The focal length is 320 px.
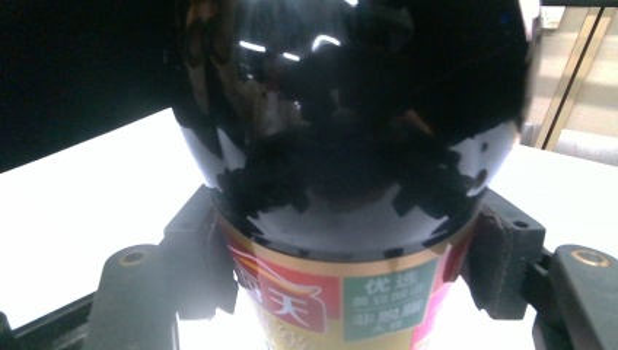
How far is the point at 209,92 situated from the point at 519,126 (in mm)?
53

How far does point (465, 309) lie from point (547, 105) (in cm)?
131.5

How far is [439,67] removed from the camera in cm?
4.4

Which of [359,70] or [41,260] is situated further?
[41,260]

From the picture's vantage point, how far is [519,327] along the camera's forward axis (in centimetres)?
16.9

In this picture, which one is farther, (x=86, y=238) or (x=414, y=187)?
(x=86, y=238)

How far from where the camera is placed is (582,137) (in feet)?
3.899

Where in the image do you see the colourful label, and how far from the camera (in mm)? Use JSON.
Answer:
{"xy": [343, 302], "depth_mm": 67}

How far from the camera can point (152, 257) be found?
0.227 feet

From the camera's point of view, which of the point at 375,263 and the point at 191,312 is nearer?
the point at 375,263

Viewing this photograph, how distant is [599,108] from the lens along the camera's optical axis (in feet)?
3.563

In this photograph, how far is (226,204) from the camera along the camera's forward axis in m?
0.064

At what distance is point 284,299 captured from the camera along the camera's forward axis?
0.072m

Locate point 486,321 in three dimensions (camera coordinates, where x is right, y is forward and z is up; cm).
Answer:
(9.8, 17.3, -8.1)

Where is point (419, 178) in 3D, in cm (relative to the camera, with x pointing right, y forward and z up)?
(1.8, 5.1, -0.1)

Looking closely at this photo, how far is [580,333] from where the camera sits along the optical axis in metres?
0.053

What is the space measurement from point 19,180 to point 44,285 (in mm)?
182

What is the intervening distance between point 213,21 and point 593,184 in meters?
0.371
